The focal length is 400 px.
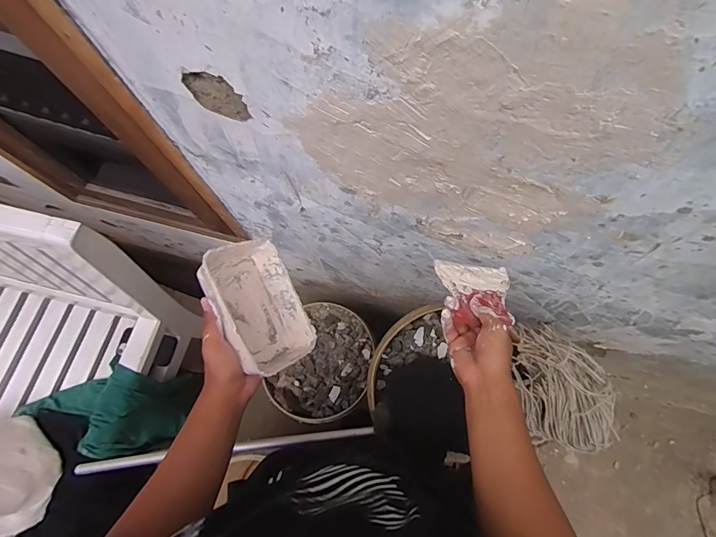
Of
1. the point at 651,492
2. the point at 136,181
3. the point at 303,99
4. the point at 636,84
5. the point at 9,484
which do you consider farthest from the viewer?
the point at 136,181

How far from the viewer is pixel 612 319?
2.511 ft

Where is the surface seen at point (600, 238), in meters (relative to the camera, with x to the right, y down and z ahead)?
(0.320, -0.039, 0.502)

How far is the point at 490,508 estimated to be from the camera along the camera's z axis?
40.1 centimetres

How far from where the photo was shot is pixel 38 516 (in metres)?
0.988

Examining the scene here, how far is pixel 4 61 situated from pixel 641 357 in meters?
1.977

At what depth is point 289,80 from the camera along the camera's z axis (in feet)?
1.321

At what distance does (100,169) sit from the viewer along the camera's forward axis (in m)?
1.657

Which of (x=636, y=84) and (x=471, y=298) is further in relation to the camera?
(x=471, y=298)

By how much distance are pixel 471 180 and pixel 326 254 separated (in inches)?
19.38

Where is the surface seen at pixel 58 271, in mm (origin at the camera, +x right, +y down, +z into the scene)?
(-868, 10, 1264)

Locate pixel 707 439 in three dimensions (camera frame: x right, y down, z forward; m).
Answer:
(1.253, 0.613, 1.329)

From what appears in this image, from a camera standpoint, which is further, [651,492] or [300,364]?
[651,492]

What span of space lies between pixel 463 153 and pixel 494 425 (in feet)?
1.007

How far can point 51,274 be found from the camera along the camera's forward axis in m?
1.277

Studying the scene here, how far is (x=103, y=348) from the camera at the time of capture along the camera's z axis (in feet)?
3.747

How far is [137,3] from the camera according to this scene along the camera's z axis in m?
0.371

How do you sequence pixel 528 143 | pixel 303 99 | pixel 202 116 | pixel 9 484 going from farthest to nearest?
pixel 9 484 → pixel 202 116 → pixel 303 99 → pixel 528 143

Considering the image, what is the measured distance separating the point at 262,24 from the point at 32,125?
1387 mm

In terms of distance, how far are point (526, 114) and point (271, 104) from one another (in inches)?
10.56

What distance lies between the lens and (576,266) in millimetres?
596

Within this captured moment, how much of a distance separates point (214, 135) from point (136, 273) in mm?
463

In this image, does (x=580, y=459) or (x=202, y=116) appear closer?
(x=202, y=116)
